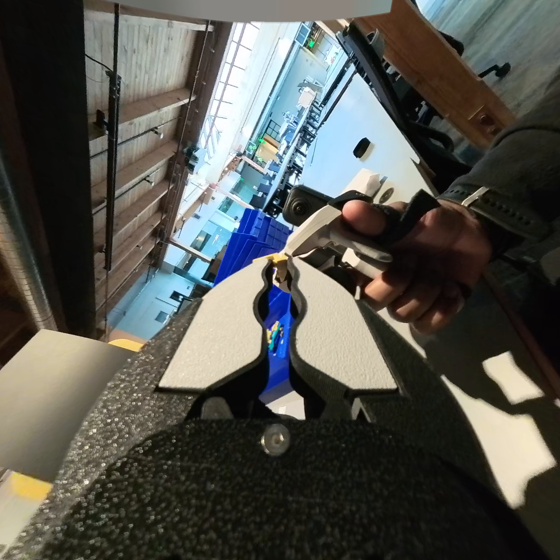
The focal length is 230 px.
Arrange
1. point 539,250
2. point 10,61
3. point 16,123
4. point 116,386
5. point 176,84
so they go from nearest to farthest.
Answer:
point 116,386 → point 539,250 → point 10,61 → point 16,123 → point 176,84

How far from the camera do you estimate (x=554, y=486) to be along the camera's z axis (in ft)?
0.426

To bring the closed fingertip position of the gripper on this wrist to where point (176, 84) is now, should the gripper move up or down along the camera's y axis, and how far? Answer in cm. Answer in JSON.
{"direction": "up", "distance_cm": 394.9}

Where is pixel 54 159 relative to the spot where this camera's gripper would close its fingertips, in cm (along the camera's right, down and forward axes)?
(-200.1, -106.1, 194.5)

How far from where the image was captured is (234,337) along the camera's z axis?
0.078 metres

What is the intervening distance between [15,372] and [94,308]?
4275mm

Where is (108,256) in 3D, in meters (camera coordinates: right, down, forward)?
(-3.569, -0.484, 4.902)

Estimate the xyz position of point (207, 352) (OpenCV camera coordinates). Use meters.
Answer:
(-0.022, 0.022, 0.072)

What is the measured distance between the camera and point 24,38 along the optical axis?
59.11 inches

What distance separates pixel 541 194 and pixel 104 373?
2.784ft

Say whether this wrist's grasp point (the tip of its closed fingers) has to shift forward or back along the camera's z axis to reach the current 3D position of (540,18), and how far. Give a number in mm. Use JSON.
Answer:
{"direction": "forward", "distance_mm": 1308}

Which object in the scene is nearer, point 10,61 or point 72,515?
point 72,515

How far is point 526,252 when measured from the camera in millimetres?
203

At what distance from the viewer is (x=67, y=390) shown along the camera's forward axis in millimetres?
586

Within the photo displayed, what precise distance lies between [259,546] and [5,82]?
9.671 ft

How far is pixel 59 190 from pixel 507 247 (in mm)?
3296

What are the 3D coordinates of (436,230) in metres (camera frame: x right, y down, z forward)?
(0.116, -0.037, 0.174)

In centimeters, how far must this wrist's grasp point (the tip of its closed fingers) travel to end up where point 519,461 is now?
19.3

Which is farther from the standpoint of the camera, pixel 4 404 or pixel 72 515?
pixel 4 404

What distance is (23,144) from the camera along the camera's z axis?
2005 millimetres

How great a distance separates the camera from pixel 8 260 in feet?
7.643

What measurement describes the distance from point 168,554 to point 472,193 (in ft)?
0.843

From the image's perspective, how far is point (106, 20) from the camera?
245.4 centimetres

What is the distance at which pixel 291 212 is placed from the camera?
275 mm

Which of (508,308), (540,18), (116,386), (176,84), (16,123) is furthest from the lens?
(176,84)

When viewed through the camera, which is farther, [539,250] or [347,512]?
[539,250]

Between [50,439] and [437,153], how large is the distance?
130.3cm
